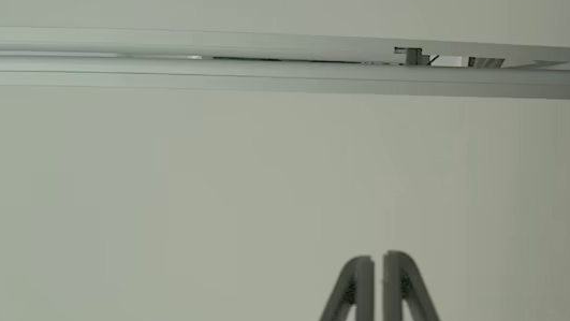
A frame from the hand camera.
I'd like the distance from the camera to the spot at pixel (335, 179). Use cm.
72.8 cm
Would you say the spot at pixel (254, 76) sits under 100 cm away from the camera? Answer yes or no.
yes
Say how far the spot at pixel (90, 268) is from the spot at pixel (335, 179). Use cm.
40.1 cm
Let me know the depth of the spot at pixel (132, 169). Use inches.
29.8 in
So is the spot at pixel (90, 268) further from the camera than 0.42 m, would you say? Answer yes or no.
yes
